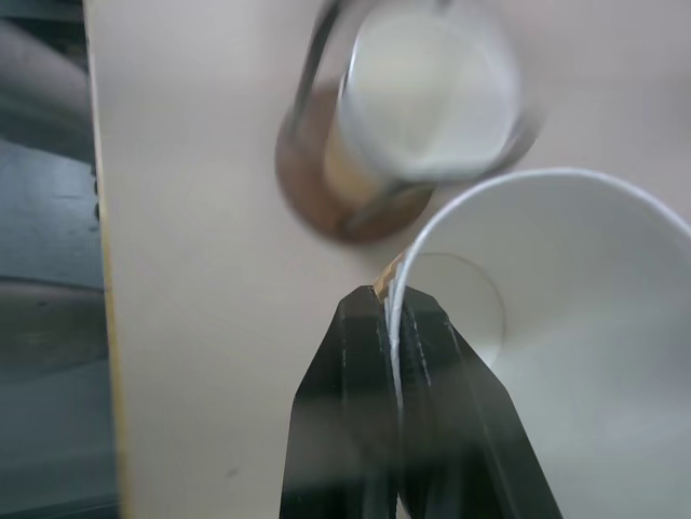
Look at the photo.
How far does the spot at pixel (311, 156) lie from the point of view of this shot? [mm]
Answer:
270 mm
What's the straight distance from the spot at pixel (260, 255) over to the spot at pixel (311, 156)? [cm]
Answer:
7.1 cm
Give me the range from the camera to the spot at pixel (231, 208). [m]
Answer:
0.265 m
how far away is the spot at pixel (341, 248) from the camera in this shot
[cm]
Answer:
27.5 cm
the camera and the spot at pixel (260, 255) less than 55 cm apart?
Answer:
yes
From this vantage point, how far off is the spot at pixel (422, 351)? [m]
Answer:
0.065 m
